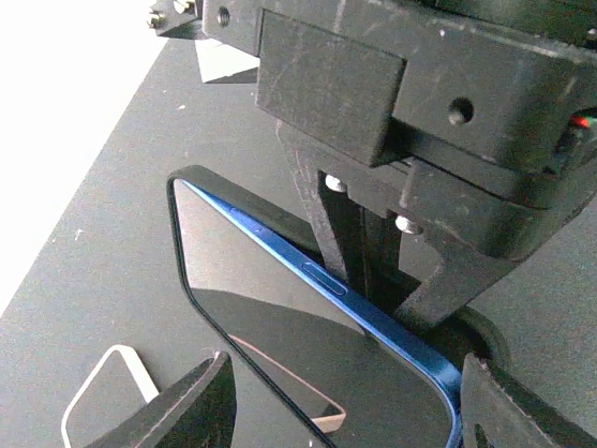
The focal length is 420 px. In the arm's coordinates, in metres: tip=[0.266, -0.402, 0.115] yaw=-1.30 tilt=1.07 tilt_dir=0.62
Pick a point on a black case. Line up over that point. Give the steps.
Black case: pixel (188, 179)
Spot straight below the gripper: (392, 397)
Gap right in the picture ≈ -0.063 m
Gap up in the picture ≈ 0.076 m
Picture right, in the arm's axes = (cos(yaw), sin(yaw)) = (cos(-1.30), sin(-1.30)) = (0.267, -0.964)
Picture up, in the arm's axes = (-sin(yaw), cos(yaw)) = (0.964, 0.267)
Move = gap right * picture right + gap up * picture up = -0.063 * (0.267, -0.964) + 0.076 * (0.964, 0.267) = (0.056, 0.081) m
Target = tip + move = (0.266, -0.402) + (0.056, 0.081) = (0.322, -0.321) m
Distance to move = sqrt(0.056^2 + 0.081^2) = 0.098 m
Lined up to begin with (within 0.02 m)? 0.098 >= 0.02, so no
